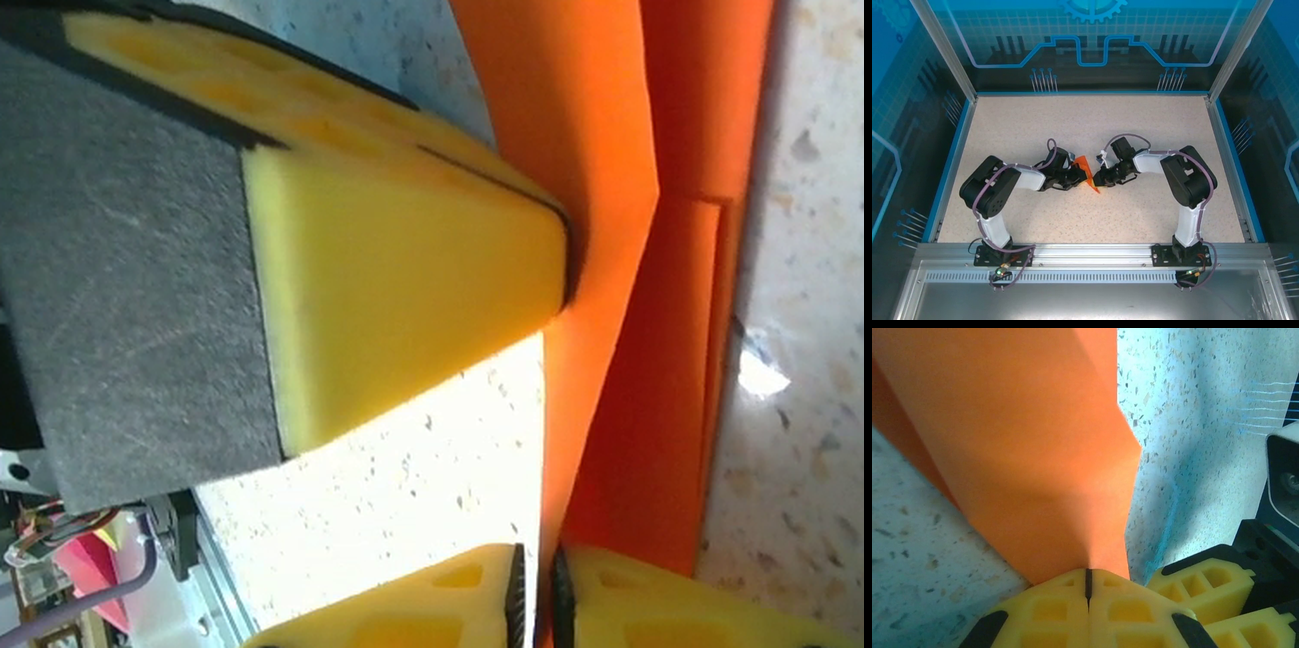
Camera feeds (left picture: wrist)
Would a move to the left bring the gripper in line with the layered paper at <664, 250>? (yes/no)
no
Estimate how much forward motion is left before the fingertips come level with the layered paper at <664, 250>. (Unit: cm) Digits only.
0.7
